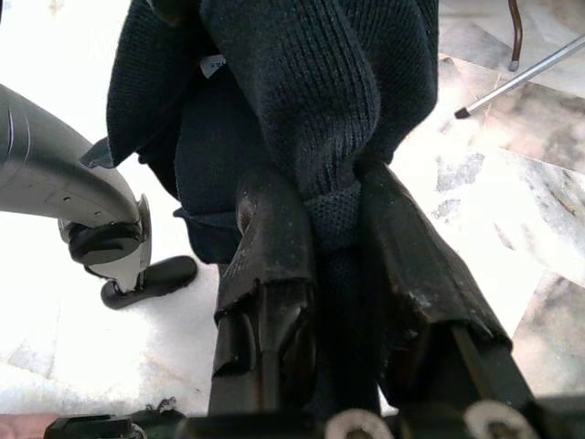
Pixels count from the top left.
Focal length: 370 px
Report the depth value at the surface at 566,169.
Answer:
Roughly 39.2 inches.
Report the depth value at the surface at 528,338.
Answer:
Roughly 31.2 inches.
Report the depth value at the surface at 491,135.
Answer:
Roughly 39.9 inches.
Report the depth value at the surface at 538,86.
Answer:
Roughly 44.2 inches.
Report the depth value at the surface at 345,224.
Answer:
Roughly 2.9 inches.
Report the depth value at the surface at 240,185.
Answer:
Roughly 3.4 inches.
